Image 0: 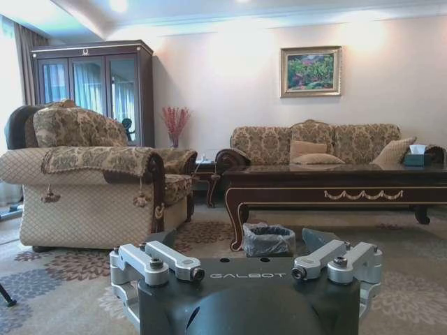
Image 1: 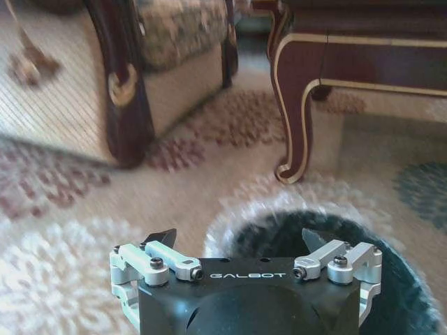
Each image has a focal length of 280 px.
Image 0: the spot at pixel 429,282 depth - 1.31m
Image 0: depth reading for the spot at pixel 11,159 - 1.60m
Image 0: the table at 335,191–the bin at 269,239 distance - 0.72m
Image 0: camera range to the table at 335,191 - 1.68m
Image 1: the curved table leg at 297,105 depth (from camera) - 0.70m
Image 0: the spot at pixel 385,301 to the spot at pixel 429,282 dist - 0.34m
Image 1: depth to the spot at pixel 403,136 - 1.06m
